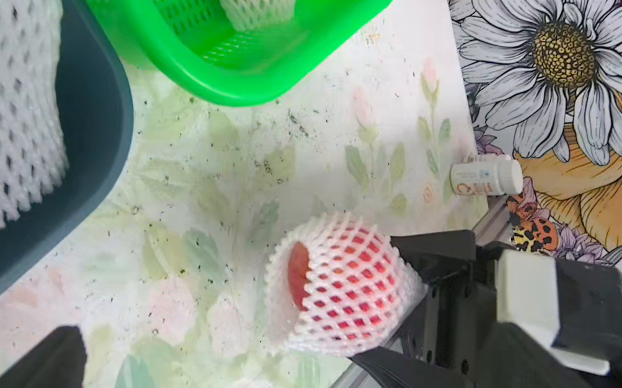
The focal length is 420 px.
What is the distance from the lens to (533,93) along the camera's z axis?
68.9cm

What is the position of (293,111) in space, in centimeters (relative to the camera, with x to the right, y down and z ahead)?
(-1.7, -7.0, 36.3)

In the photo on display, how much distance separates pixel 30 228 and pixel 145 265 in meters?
0.096

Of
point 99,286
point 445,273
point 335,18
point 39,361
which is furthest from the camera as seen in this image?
point 445,273

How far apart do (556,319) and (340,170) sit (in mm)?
242

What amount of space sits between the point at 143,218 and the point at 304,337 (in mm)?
116

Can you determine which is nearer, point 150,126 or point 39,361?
point 39,361

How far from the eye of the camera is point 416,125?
534mm

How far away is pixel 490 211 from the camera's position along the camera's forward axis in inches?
27.96

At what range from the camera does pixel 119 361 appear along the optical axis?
0.251 metres

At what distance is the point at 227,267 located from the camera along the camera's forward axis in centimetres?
30.8

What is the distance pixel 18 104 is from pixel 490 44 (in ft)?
2.378

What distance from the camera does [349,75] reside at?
42.8 cm

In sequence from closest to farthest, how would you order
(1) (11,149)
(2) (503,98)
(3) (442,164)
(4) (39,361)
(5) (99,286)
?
1. (4) (39,361)
2. (1) (11,149)
3. (5) (99,286)
4. (3) (442,164)
5. (2) (503,98)

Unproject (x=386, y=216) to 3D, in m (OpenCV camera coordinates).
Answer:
(0.081, 0.019, 0.471)

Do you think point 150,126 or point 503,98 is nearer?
point 150,126

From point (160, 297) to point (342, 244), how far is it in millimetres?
120

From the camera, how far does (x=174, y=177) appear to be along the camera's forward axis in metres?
0.275

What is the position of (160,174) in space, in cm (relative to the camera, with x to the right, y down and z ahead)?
(-9.8, -1.3, 26.7)

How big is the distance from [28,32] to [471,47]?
0.724 m

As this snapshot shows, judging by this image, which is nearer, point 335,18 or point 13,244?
point 13,244

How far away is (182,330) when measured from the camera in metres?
0.281

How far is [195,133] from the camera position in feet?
0.942
